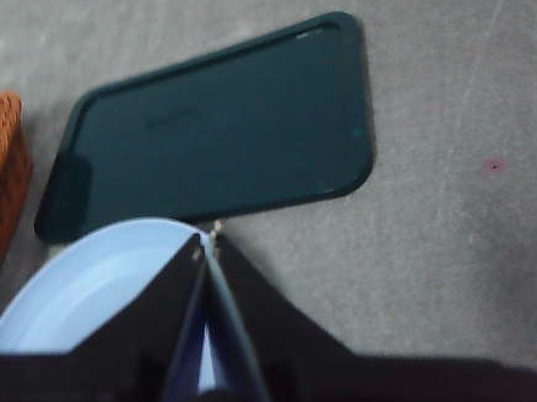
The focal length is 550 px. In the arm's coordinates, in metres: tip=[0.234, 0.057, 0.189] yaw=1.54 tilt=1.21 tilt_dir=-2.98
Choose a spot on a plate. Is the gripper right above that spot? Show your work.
Plate: pixel (92, 283)
Going straight down, the gripper lands: below the image
Gap right in the image ~ -0.169 m
Gap up in the image ~ 0.132 m
Image right, in the arm's axes = (cos(yaw), sin(yaw)) = (cos(1.54), sin(1.54)) = (0.031, 1.000)
Image up, in the arm's axes = (-sin(yaw), cos(yaw)) = (-1.000, 0.031)
Move = gap right * image right + gap up * image up = -0.169 * (0.031, 1.000) + 0.132 * (-1.000, 0.031) = (-0.137, -0.165) m
Goal = tip + move = (0.234, 0.057) + (-0.137, -0.165) = (0.097, -0.108) m
Length of the move = sqrt((-0.137)**2 + (-0.165)**2) = 0.214 m
Lined up (within 0.02 m)? 0.214 >= 0.02, so no
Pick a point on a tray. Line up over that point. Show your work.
Tray: pixel (215, 131)
Going straight down, the gripper lands: below the image
Gap right in the image ~ -0.072 m
Gap up in the image ~ 0.229 m
Image right, in the arm's axes = (cos(yaw), sin(yaw)) = (cos(1.54), sin(1.54)) = (0.031, 1.000)
Image up, in the arm's axes = (-sin(yaw), cos(yaw)) = (-1.000, 0.031)
Move = gap right * image right + gap up * image up = -0.072 * (0.031, 1.000) + 0.229 * (-1.000, 0.031) = (-0.231, -0.065) m
Goal = tip + move = (0.234, 0.057) + (-0.231, -0.065) = (0.003, -0.008) m
Length of the move = sqrt((-0.231)**2 + (-0.065)**2) = 0.240 m
Lined up before moving (within 0.02 m)? 0.240 >= 0.02, so no
